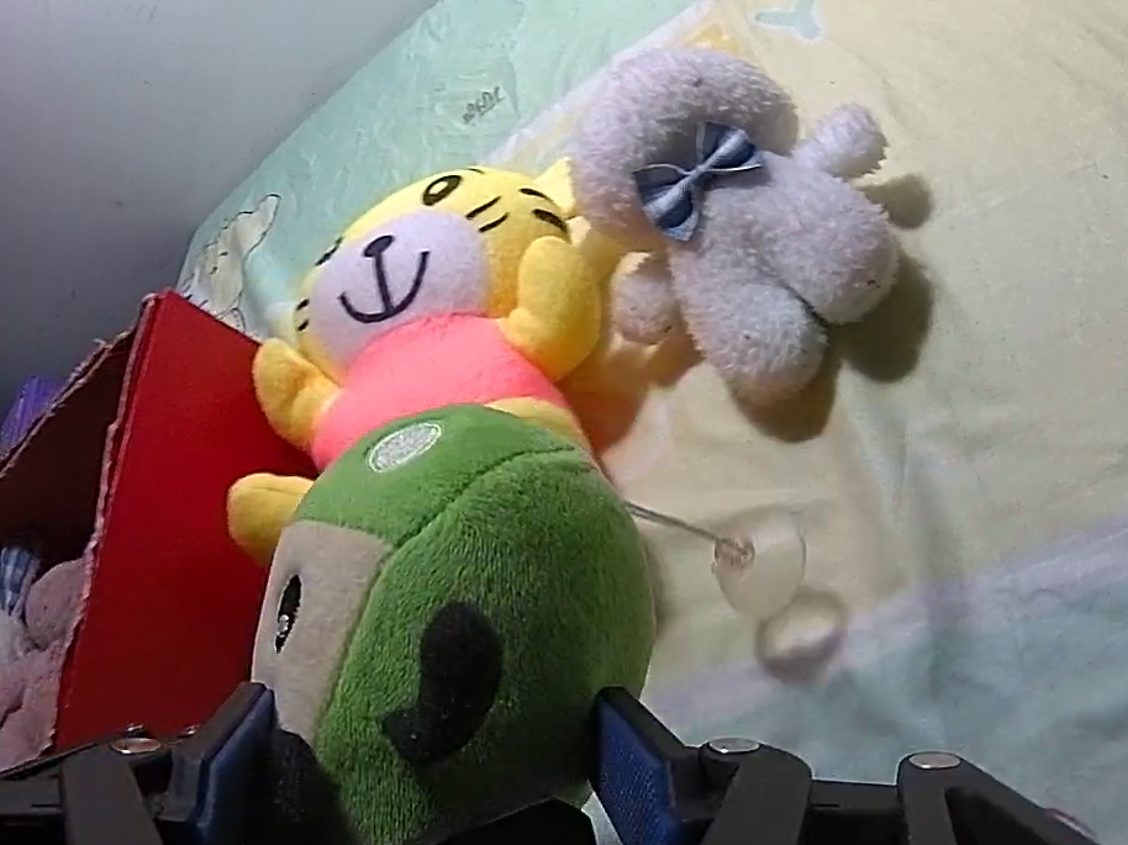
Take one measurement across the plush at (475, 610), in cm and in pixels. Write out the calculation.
True size ≈ 6.4 cm
Edge pixels: (253, 675), (644, 561)
Apparent size = √((644 − 253)² + (675 − 561)²) = 407 px
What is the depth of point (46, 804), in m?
0.087
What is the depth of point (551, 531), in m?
0.132
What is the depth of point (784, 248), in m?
0.246
